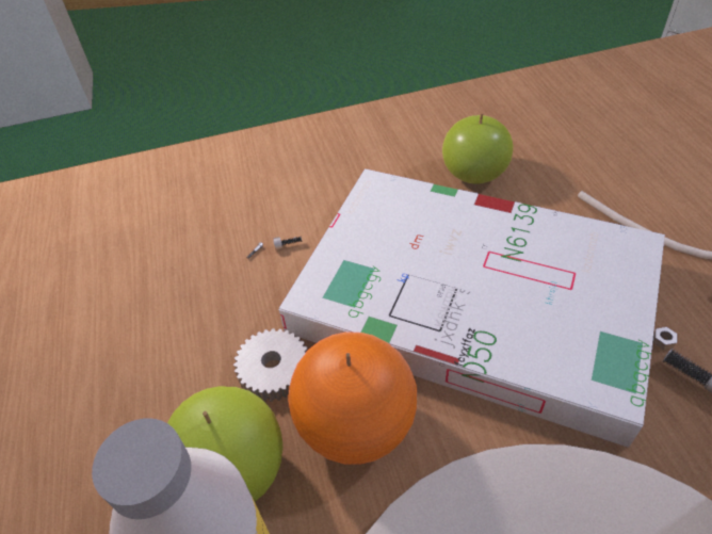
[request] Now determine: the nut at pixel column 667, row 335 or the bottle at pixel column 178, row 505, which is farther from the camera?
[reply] The nut
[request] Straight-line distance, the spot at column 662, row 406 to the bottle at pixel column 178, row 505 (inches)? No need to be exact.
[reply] 12in
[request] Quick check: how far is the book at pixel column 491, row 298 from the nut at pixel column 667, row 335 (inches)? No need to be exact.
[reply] 5in
